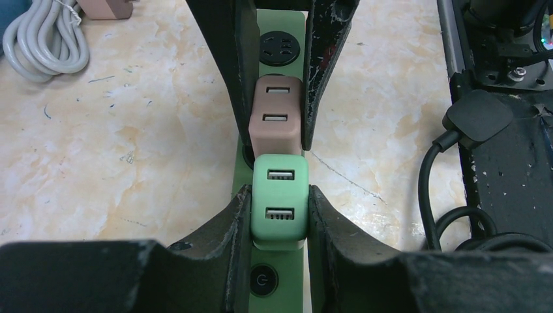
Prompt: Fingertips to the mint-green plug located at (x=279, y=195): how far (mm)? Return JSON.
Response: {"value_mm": 25}

